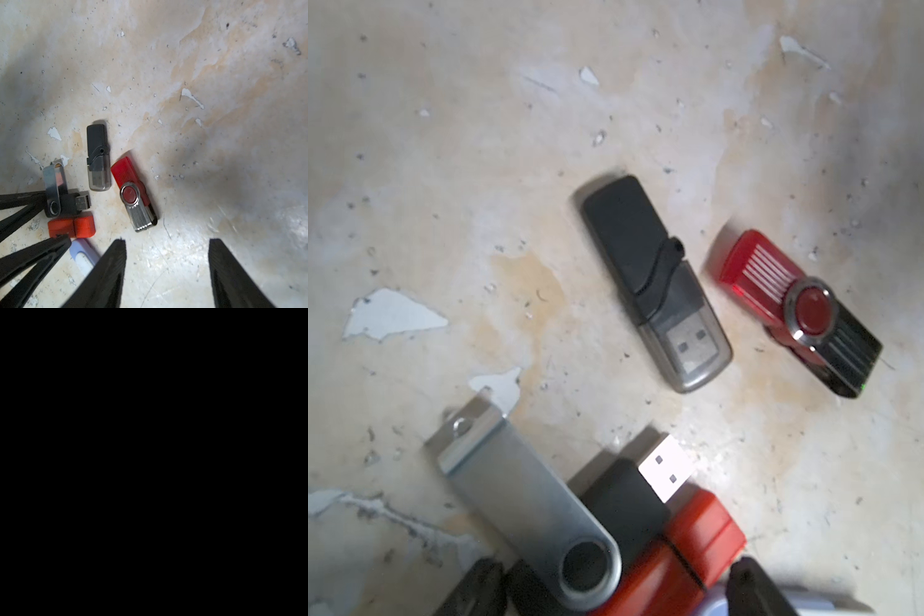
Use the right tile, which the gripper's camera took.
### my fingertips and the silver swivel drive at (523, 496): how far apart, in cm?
2.9 centimetres

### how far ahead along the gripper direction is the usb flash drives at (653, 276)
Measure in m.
0.040 metres

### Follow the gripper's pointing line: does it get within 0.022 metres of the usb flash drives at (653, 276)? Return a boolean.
false

